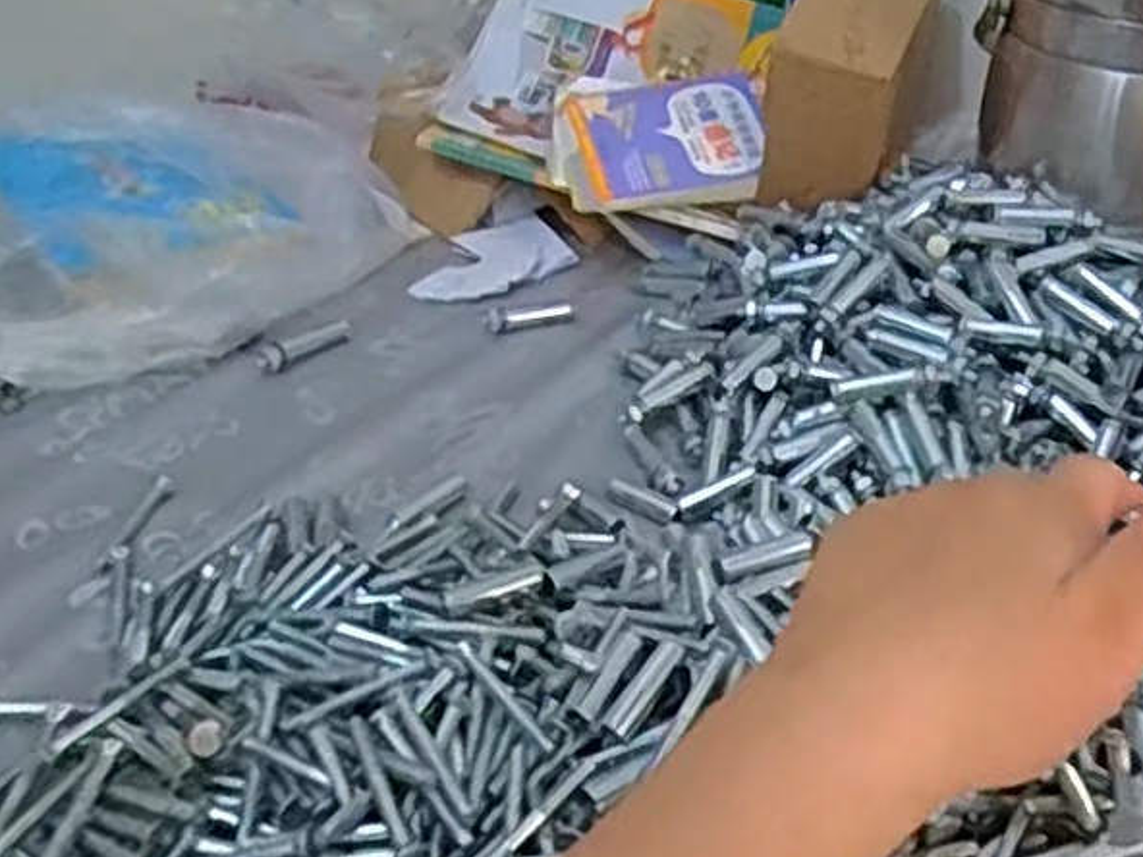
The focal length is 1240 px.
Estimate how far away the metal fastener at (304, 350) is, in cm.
68.9
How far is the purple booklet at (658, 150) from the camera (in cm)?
79.2
